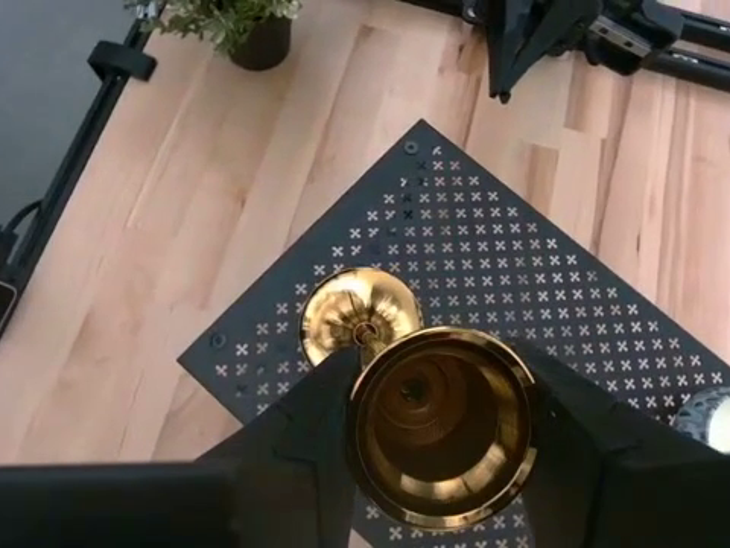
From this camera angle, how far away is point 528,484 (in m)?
0.086

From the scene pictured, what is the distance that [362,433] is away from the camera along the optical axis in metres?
0.085

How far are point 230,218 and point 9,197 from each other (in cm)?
120.8

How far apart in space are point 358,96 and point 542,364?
453 mm

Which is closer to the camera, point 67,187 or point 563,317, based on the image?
point 563,317

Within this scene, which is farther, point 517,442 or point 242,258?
point 242,258

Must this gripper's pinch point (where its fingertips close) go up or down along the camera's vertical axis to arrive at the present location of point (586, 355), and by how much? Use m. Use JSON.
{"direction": "down", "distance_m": 0.030}

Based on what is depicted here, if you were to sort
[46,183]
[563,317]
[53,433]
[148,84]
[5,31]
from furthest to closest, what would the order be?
[5,31] > [46,183] > [148,84] > [53,433] > [563,317]

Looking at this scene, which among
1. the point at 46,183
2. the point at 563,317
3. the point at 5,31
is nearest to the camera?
the point at 563,317

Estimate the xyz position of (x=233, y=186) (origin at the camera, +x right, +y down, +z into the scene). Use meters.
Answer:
(-0.121, -0.081, 0.460)

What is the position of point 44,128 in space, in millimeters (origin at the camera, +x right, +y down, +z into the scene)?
(-886, -403, 1395)

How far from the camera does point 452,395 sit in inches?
3.88

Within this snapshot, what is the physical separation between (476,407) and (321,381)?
33 millimetres

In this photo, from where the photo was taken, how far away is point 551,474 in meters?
0.077

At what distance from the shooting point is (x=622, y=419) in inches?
2.63

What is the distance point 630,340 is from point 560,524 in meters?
0.258

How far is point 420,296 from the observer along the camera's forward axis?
0.297 meters

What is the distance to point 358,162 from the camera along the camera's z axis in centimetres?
47.4

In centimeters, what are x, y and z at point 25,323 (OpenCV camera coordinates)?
(-28.1, 4.1, 41.6)

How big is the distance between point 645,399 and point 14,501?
0.321 metres

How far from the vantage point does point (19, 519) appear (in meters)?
0.036

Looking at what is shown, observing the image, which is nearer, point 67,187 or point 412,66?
point 67,187

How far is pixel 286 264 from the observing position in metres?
0.298

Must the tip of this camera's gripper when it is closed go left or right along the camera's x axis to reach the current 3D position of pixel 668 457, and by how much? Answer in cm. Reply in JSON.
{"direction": "right", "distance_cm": 2.1}

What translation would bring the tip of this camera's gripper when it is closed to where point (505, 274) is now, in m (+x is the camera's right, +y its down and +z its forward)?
(0.073, -0.019, 0.195)

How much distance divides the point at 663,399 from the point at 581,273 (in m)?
0.089

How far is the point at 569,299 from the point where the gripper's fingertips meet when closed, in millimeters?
223
